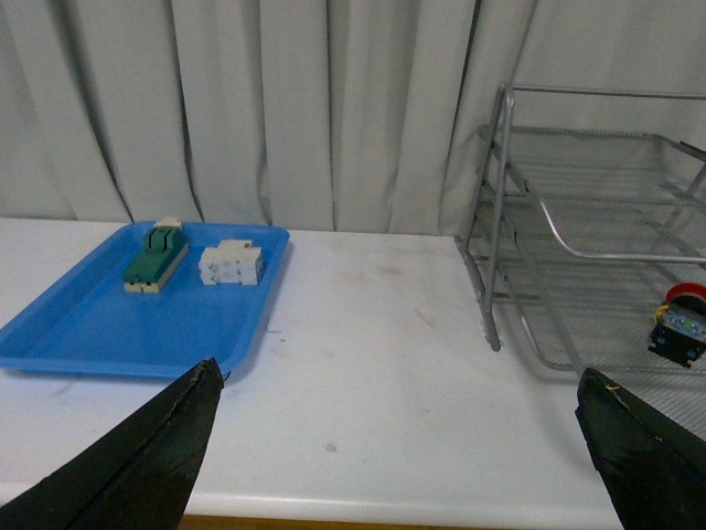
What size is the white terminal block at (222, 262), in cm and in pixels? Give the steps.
Real size ≈ 8.2 cm
Edge pixels: (200, 262), (261, 262)
Size in pixels = 261 - 200 = 61 px
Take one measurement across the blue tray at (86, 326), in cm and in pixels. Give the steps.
Real size ≈ 26.9 cm
Edge pixels: (40, 295), (267, 302)
Size in pixels = √((267 - 40)² + (302 - 295)²) = 227 px
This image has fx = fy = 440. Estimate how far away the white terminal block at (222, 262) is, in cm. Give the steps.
Depth = focal length · real size / size in pixels = 440 · 8.2 / 61 = 59.1 cm
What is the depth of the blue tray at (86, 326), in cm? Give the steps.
Depth = focal length · real size / size in pixels = 440 · 26.9 / 227 = 52.1 cm
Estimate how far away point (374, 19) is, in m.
0.56
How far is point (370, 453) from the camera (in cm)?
38.3
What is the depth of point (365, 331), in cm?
52.9
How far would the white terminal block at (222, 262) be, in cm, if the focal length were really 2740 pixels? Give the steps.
Depth = focal length · real size / size in pixels = 2740 · 8.2 / 61 = 368.3 cm
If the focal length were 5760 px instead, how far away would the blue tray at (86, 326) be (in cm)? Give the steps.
Depth = focal length · real size / size in pixels = 5760 · 26.9 / 227 = 682.6 cm
